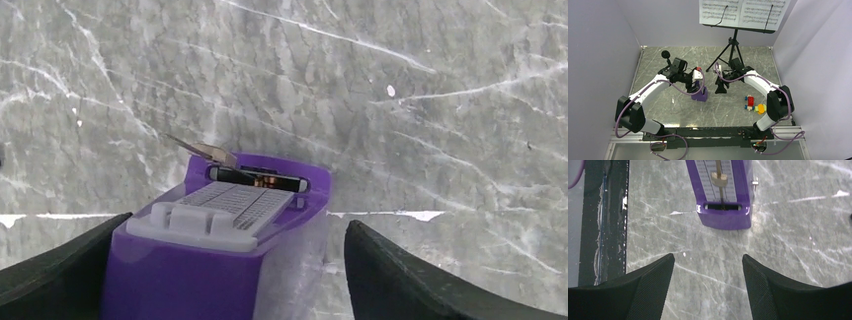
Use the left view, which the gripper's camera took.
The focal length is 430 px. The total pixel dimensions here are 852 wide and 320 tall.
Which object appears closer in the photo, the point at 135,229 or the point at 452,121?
the point at 135,229

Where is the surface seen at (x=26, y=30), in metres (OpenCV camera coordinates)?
(-0.201, -0.101, 0.321)

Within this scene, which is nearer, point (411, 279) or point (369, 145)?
point (411, 279)

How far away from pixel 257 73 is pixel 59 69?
0.498ft

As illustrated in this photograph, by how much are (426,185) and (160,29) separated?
0.727 ft

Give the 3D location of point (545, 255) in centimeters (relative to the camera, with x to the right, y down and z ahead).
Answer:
(17.0, 6.3, 28.6)

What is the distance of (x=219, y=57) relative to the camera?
0.311 metres

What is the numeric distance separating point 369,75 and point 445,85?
0.170 ft

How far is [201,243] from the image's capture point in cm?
10.0

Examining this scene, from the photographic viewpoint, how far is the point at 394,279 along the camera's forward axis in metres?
0.099

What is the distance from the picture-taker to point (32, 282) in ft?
0.269

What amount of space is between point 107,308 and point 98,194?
0.738 feet

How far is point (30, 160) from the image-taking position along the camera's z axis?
309mm

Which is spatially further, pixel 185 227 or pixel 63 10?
pixel 63 10

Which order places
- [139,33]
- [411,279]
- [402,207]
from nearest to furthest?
[411,279]
[402,207]
[139,33]

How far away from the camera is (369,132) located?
300mm

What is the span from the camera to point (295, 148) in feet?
0.987

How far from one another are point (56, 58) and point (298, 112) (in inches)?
7.47

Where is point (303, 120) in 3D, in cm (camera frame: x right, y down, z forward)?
(1.3, -2.8, 30.3)

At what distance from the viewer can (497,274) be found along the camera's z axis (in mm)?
285

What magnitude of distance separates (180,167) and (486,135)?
0.212 m

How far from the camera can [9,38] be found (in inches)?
12.63

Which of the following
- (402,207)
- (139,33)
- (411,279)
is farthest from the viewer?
(139,33)
